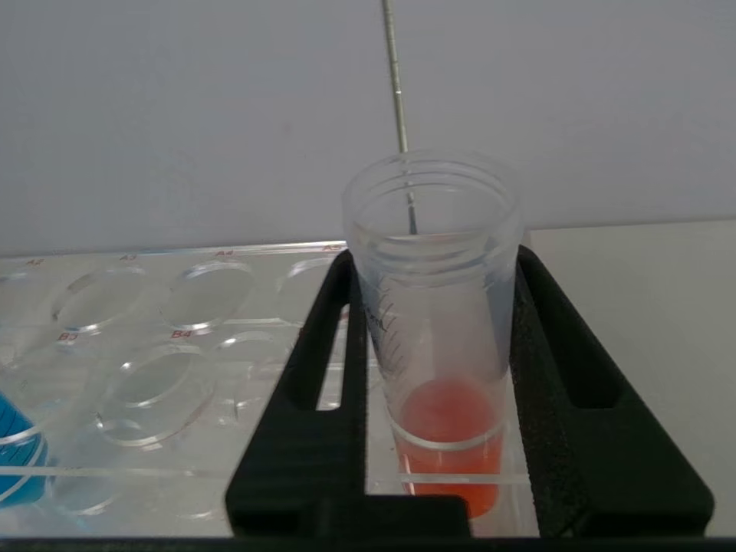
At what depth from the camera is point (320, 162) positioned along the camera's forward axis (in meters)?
0.271

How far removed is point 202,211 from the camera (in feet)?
0.987

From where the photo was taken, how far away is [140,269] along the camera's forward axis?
31.6 cm

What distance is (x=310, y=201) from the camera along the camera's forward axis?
0.945ft

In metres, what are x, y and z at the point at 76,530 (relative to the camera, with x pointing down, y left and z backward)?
(0.096, 0.110, -0.190)

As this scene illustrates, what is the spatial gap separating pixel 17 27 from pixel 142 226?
11.7 centimetres

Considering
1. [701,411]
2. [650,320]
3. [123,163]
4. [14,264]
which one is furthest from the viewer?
[14,264]

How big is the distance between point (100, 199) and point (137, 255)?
0.041m

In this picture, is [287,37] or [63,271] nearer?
[287,37]

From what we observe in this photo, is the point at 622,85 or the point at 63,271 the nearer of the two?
the point at 622,85

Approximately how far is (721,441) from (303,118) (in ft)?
0.757

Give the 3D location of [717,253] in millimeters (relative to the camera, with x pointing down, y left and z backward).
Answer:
(-12, -186, -253)

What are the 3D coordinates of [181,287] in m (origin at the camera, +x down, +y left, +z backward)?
(0.007, 0.108, -0.293)

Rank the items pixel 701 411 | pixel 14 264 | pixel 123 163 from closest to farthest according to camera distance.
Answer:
pixel 701 411, pixel 123 163, pixel 14 264

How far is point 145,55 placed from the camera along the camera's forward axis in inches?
9.56

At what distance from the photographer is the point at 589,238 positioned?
276 millimetres

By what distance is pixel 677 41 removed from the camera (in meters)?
0.214

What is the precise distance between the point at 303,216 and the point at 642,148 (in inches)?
7.46

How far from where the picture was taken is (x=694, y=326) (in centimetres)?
21.9

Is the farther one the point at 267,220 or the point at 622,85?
the point at 267,220

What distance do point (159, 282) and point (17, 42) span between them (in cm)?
13.8

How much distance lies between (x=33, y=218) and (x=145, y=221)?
0.249 feet

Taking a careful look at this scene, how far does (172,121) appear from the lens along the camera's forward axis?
26.4 cm
